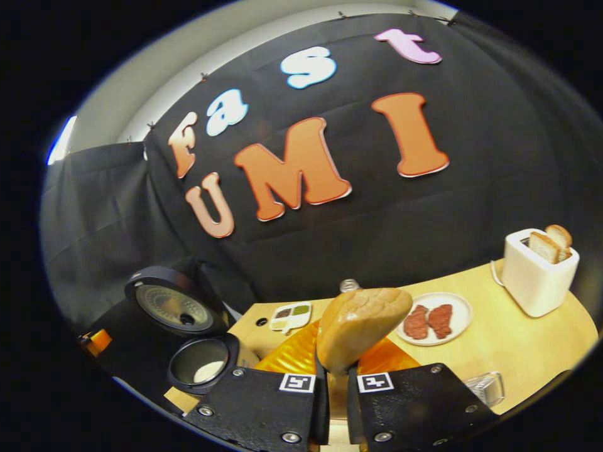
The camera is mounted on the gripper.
Q1. From the camera's point of view, is the spot at (213, 283) more than 50 inches away? True or false?
A1. False.

Q2. Which sits further from the lens, the spot at (178, 305) or the small sauce dish at (289, 316)?
A2. small sauce dish at (289, 316)

Q3. How far away from the viewer does the cooker at (181, 317) sit in inches? Just the number.
A3. 14.6

